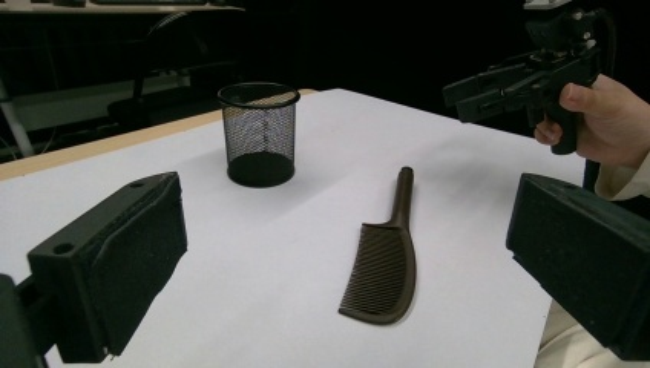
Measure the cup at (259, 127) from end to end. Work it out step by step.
True size: about 12.6 cm
Edges: (259, 82), (259, 186)
Size in pixels = 186 - 82 = 104 px
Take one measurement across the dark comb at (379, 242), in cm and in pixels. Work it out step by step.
True size: about 4.9 cm
Edges: (360, 237), (413, 252)
Size in pixels = sqrt((413 - 360)^2 + (252 - 237)^2) = 55 px
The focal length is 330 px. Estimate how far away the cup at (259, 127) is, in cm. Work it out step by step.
Depth = focal length * true size / size in pixels = 330 * 12.6 / 104 = 40.0 cm
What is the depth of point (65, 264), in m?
0.056
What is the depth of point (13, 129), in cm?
128.7
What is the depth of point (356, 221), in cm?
34.3
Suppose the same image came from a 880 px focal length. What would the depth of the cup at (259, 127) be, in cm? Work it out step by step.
Depth = focal length * true size / size in pixels = 880 * 12.6 / 104 = 106.6 cm
